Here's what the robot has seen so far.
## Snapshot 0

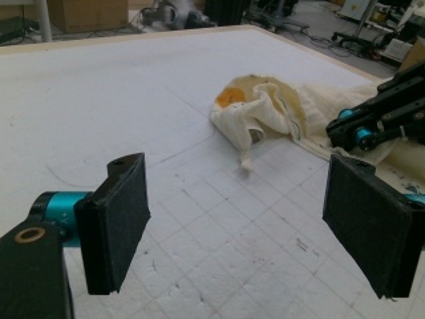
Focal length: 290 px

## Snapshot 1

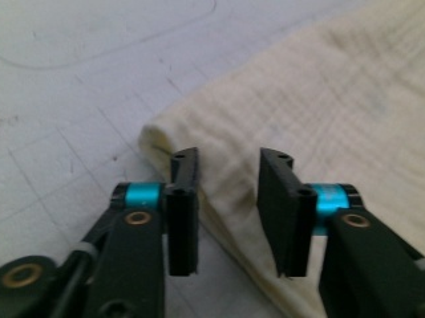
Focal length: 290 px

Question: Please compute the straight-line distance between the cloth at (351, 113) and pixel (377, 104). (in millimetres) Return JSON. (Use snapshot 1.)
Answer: {"value_mm": 25}

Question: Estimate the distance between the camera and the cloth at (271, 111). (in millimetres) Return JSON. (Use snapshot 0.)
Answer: {"value_mm": 253}

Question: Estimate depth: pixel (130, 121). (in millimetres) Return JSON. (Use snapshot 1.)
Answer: {"value_mm": 130}

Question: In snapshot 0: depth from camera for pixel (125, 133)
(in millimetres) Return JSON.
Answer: {"value_mm": 236}

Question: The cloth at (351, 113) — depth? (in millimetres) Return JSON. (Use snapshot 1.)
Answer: {"value_mm": 164}

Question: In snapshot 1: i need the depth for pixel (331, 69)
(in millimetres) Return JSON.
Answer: {"value_mm": 175}

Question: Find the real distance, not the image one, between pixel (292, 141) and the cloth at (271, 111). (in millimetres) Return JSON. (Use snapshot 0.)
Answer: {"value_mm": 41}

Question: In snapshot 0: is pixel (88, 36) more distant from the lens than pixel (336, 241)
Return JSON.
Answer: {"value": true}

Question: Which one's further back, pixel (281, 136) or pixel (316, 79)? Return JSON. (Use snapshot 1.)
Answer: {"value": "pixel (316, 79)"}

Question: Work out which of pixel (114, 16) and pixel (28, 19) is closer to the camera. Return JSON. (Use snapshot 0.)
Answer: {"value": "pixel (28, 19)"}

